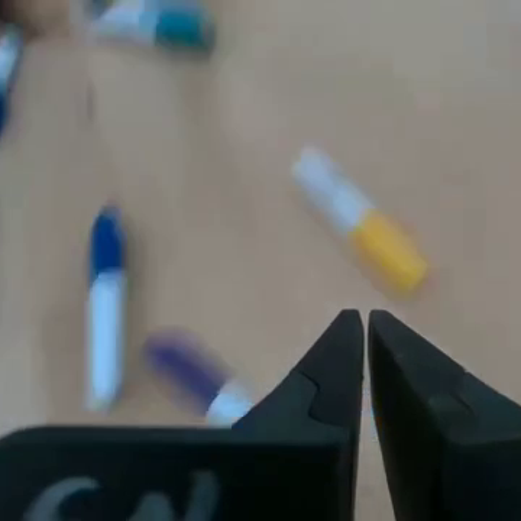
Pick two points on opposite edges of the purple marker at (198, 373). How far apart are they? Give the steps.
True size ≈ 1.4 cm
Endpoints: (184, 388), (212, 361)
Size in pixels = sqrt((212 - 184)^2 + (388 - 361)^2) = 39 px
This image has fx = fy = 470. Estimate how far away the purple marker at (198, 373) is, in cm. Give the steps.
Depth = focal length * true size / size in pixels = 470 * 1.4 / 39 = 16.9 cm
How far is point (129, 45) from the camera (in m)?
0.302
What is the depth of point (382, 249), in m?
0.204
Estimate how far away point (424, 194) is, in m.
0.233
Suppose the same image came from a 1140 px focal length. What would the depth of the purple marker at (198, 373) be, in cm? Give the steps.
Depth = focal length * true size / size in pixels = 1140 * 1.4 / 39 = 40.9 cm
